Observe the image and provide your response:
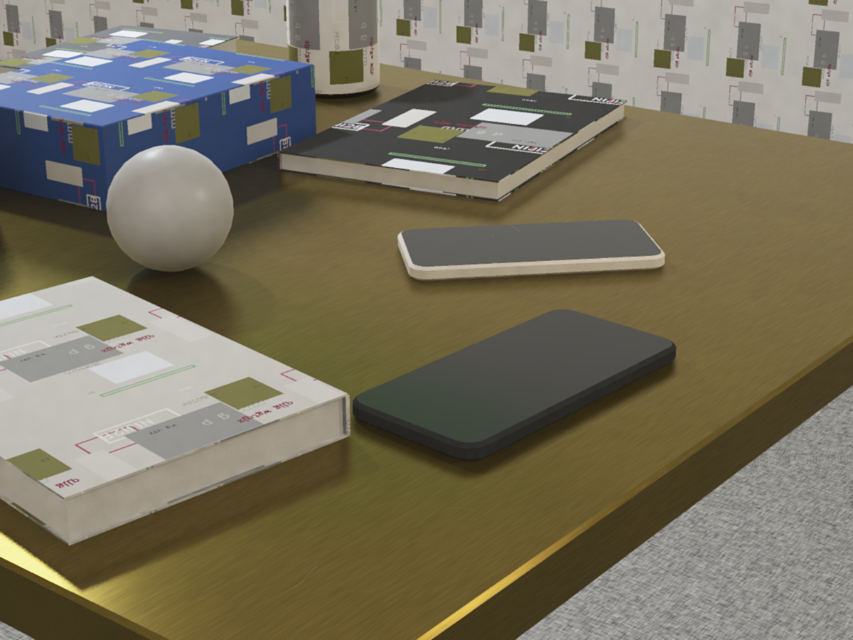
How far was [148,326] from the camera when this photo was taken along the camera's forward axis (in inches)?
29.90

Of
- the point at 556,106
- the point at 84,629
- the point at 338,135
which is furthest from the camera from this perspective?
the point at 556,106

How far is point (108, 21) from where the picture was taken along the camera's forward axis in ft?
16.513

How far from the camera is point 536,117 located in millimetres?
1159

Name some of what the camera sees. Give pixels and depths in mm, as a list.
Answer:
- phone [528, 249]: 899 mm

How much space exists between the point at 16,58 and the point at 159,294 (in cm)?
51.5

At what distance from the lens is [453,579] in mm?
581

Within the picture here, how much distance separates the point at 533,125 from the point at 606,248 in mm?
258

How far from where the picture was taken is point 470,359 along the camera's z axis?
751 mm

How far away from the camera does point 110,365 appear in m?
0.715

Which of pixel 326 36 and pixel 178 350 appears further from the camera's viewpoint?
pixel 326 36

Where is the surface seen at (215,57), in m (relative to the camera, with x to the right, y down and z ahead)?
(-0.154, -0.191, 1.158)

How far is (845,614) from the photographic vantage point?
2107 millimetres

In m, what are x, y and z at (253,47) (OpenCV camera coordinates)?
(-0.159, -0.251, 1.461)

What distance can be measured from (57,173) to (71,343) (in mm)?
298

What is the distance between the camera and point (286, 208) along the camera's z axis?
3.283 ft

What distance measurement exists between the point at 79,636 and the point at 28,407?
0.432 ft

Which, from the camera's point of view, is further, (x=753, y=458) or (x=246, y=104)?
(x=246, y=104)
